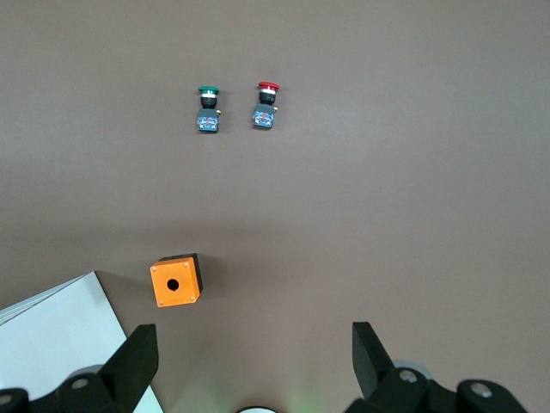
Depth reading at point column 403, row 258? Tell me briefly.
Answer:
About 659 mm from the camera.
Find the distance between point column 185, row 265 and point column 250, row 64. Tell me briefly.
Answer:
386 mm
distance camera point column 185, row 265
Tell me briefly.
Answer:
Roughly 598 mm.
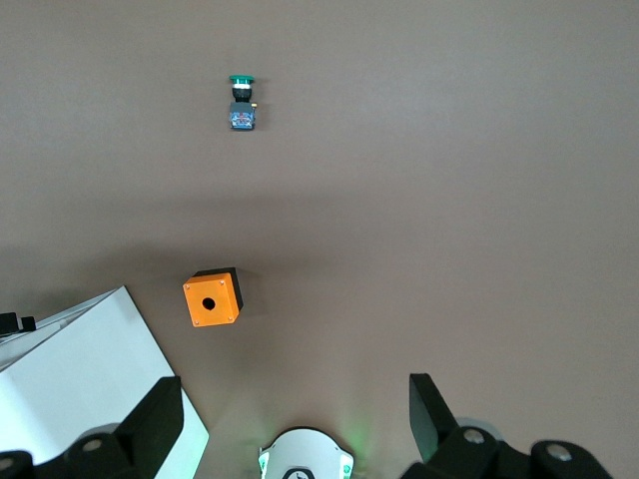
Depth reading at point column 572, row 316? Tell me briefly.
Answer:
About 672 mm from the camera.
Find the distance between point column 572, row 316 and point column 358, row 46. Tell me briefly.
Answer:
581 mm
distance camera point column 412, row 170
Tell me briefly.
Answer:
Roughly 622 mm.
